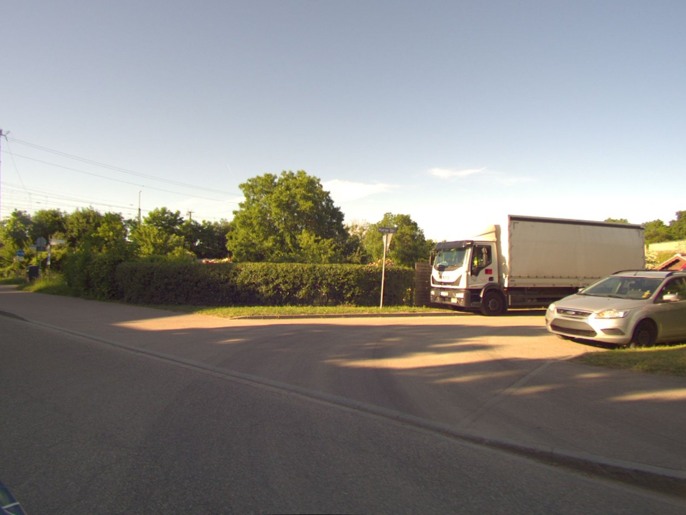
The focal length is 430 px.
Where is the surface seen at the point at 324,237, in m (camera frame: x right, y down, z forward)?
(-2.41, -2.50, 53.95)

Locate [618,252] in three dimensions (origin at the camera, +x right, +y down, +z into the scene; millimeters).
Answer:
(11172, -198, 18192)

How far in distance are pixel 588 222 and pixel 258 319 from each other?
13465 millimetres

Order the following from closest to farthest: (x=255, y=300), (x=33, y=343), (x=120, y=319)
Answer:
(x=33, y=343) < (x=120, y=319) < (x=255, y=300)

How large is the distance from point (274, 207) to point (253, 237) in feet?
14.9

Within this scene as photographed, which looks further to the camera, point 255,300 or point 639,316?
point 255,300

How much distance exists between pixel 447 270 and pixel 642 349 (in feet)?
27.9

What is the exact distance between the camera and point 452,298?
627 inches

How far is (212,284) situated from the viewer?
16088 mm

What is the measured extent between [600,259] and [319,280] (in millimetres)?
11277

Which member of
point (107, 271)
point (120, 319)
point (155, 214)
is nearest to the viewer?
point (120, 319)

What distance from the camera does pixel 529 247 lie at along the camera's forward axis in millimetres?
16288

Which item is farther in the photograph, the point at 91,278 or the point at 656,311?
the point at 91,278

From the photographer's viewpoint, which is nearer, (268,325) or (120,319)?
(268,325)

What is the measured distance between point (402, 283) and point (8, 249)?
6067 cm

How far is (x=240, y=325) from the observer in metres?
12.1

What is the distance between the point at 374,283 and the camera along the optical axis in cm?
1667

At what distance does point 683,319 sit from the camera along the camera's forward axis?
28.6 feet

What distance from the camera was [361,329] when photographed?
11488 mm

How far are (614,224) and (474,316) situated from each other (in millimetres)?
7321

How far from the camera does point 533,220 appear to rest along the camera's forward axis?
16.4 metres

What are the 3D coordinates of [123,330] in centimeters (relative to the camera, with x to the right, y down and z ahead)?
(-591, 190, 1116)

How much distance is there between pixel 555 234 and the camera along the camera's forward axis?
16846 millimetres
